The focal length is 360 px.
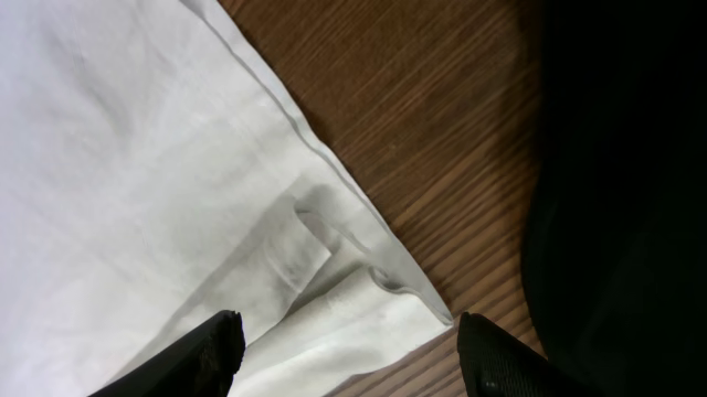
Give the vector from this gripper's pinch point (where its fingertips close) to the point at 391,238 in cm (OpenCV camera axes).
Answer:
(2.1, -1.4, 8.2)

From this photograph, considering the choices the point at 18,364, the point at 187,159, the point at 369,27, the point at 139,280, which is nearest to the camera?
the point at 369,27

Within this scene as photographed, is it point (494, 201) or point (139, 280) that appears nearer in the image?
point (494, 201)

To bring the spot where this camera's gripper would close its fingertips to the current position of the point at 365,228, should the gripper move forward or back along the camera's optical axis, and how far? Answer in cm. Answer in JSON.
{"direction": "forward", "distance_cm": 8.3}

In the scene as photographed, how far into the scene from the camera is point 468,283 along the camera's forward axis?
178mm

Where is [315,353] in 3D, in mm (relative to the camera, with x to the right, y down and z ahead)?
(-19, 85, 193)

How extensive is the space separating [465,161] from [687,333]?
0.123m

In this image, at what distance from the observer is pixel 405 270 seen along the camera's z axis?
0.180 metres

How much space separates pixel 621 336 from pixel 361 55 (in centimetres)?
17.3

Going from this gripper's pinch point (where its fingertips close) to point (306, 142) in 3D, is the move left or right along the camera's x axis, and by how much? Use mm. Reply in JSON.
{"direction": "left", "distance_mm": 21}

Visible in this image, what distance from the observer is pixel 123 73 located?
0.579 ft

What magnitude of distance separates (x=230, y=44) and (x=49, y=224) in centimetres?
15.4

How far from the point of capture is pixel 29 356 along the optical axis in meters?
0.236

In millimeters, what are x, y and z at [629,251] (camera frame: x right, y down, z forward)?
(119, 23, 151)

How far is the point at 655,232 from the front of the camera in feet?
0.484

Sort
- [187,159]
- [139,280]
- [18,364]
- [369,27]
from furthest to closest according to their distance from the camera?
[18,364] > [139,280] > [187,159] > [369,27]

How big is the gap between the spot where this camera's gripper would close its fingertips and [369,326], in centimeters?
9.9

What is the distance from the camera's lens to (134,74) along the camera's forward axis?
176mm

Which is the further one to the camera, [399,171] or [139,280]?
[139,280]

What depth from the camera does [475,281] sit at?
6.98 inches

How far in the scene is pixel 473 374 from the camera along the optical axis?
8.7 cm

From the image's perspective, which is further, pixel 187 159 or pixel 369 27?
pixel 187 159

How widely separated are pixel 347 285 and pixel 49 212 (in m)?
0.177

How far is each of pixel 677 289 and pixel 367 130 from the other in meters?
0.151

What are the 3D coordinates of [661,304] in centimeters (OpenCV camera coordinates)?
(13.6, 4.7, 15.5)

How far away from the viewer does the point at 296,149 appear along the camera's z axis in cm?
17.3

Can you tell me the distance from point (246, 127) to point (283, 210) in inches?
1.75
